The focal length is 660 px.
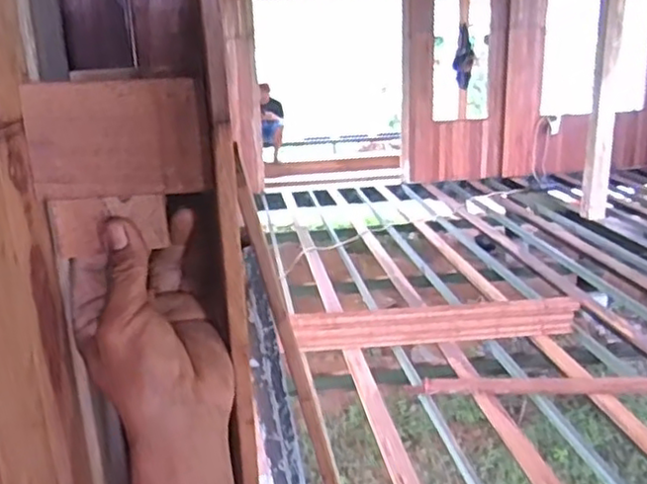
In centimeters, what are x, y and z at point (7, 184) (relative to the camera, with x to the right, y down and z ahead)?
(-15.9, -2.9, 33.2)

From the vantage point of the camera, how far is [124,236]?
38.5 cm

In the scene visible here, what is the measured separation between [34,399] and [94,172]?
0.416ft

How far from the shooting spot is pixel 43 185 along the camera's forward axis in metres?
0.372

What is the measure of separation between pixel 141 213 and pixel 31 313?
8.4 centimetres

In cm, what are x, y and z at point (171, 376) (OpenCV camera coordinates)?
(-8.5, 7.6, 37.0)

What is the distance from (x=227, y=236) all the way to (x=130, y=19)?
9.35 inches

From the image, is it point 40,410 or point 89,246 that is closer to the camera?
point 40,410

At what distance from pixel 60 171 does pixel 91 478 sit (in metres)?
0.214

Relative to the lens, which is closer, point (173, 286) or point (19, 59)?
point (19, 59)

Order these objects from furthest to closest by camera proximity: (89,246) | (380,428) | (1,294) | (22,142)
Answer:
(380,428)
(89,246)
(22,142)
(1,294)

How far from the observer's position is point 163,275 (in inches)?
16.66

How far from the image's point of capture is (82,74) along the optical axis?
467mm

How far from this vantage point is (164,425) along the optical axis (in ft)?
1.194

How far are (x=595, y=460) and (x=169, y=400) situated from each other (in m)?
2.580

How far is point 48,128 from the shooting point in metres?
0.364

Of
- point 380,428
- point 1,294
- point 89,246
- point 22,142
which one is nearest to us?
point 1,294

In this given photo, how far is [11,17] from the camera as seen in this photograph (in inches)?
13.72

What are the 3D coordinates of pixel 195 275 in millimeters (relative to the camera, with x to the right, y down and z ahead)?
(-85, 22, 441)

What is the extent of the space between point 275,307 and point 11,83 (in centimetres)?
27.4

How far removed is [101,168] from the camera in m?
0.372

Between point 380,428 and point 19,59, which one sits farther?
point 380,428

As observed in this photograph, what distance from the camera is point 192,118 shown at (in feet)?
1.219
